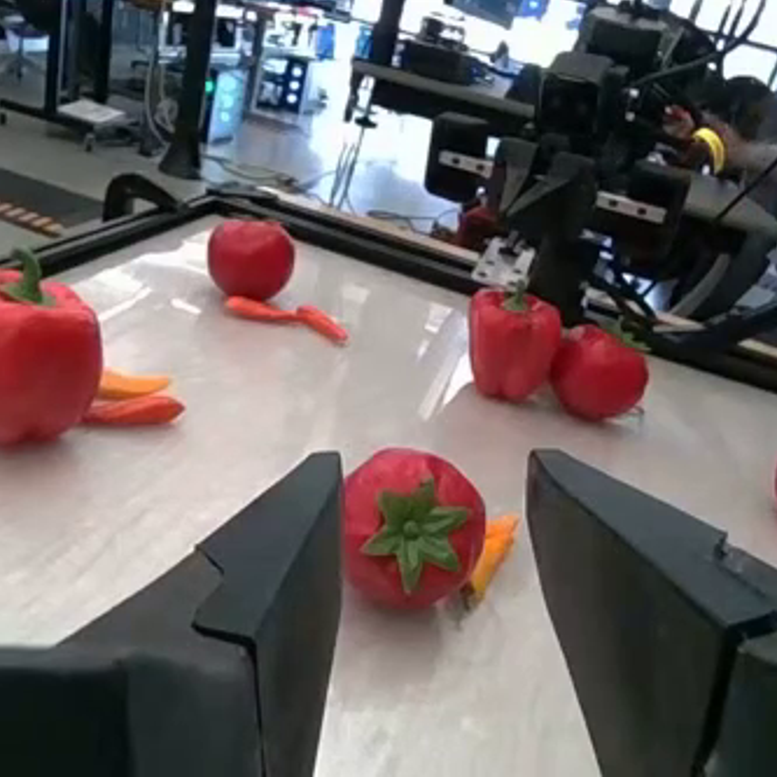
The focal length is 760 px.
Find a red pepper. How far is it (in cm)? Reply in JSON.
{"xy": [15, 341], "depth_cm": 33.1}
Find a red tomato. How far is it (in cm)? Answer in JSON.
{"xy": [414, 507], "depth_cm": 30.0}
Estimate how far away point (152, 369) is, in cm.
47.1
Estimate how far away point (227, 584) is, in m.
0.067
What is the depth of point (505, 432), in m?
0.501
